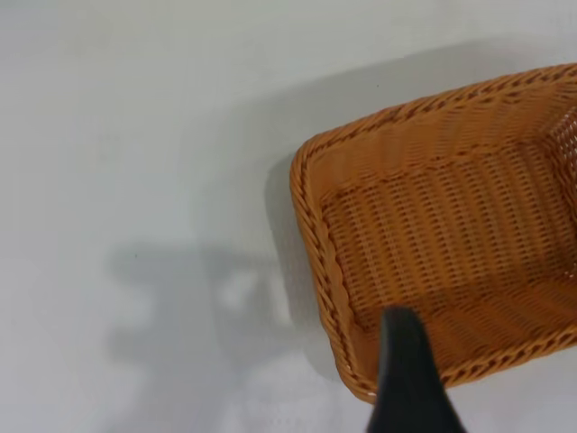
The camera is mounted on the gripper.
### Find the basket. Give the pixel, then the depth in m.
(311, 225), 0.402 metres

